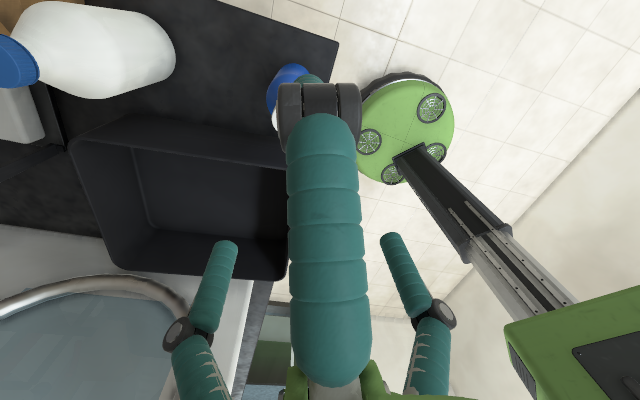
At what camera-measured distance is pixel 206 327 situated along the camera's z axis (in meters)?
0.106

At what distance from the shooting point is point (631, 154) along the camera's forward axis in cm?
135.1

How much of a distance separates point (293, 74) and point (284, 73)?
0.015 metres

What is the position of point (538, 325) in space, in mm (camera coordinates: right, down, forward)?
(343, 197, 379)

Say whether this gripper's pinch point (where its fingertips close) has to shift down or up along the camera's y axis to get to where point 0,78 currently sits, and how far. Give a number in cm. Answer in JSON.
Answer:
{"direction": "up", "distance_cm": 11.1}

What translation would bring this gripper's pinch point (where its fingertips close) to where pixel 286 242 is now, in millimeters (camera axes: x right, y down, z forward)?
(-83, 110, 508)

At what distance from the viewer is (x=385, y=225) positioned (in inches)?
72.69

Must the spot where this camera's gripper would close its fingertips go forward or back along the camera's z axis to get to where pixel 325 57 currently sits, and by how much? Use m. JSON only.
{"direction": "forward", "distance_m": 0.305}

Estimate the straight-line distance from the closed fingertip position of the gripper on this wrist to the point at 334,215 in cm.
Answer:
9.2

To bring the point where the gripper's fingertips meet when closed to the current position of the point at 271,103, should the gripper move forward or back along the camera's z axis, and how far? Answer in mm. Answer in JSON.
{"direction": "forward", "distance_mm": 178}

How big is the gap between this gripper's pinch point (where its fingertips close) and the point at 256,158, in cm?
30.5

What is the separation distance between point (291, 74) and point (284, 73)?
0.53 inches

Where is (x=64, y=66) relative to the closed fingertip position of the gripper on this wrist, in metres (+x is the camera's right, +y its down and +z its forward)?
(-0.259, -0.141, 0.119)

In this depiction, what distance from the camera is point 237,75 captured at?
444 millimetres

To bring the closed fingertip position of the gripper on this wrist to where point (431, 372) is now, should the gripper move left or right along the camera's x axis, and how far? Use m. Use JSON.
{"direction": "right", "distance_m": 0.045}

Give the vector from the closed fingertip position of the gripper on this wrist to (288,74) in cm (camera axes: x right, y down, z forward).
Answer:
(-3.5, -16.6, 18.3)

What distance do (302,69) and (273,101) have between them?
0.132 metres

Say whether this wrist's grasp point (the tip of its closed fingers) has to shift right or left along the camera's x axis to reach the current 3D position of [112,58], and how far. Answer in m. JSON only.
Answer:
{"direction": "left", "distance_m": 0.237}

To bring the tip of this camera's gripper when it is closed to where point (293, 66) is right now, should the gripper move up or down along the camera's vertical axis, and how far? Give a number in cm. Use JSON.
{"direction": "up", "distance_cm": 21.9}

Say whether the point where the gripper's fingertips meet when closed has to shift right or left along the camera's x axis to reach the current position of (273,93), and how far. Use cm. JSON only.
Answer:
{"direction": "left", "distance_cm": 5.3}
